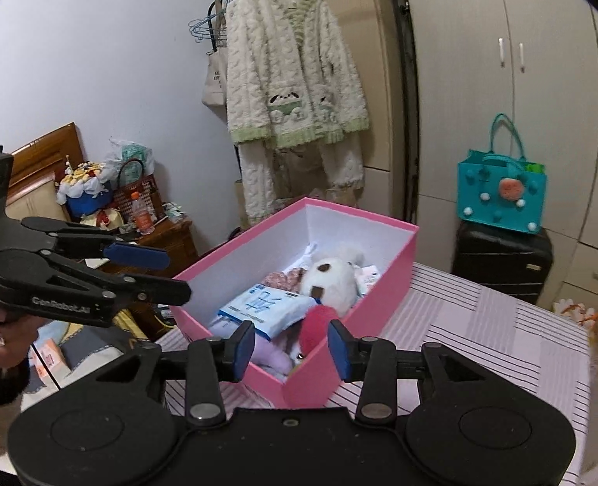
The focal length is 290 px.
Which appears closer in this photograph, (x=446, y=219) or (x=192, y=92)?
(x=446, y=219)

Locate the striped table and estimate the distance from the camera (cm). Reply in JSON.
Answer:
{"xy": [490, 327], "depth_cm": 34.0}

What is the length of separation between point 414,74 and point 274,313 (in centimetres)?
101.0

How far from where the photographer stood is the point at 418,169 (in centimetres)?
103.5

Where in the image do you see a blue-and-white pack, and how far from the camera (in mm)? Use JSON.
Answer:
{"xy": [268, 308], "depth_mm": 354}

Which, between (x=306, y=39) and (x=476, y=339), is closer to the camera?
(x=476, y=339)

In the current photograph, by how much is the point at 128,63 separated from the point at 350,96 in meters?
1.02

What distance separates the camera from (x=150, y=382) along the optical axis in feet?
0.21

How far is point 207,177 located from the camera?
59.43 inches

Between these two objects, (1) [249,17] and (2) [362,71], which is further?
(2) [362,71]

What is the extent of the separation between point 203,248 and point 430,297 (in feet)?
4.73

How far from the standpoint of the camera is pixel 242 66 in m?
0.79

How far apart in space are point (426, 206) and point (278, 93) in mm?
706

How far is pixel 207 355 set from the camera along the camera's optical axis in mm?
84

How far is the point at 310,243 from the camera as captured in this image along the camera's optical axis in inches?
21.09

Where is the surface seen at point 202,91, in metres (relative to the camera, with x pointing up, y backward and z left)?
(0.800, -1.304, 0.492)

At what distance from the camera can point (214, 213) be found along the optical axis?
1609 millimetres

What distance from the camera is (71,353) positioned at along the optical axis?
0.63 metres

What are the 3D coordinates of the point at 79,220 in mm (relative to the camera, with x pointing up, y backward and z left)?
(112, -963, 923)
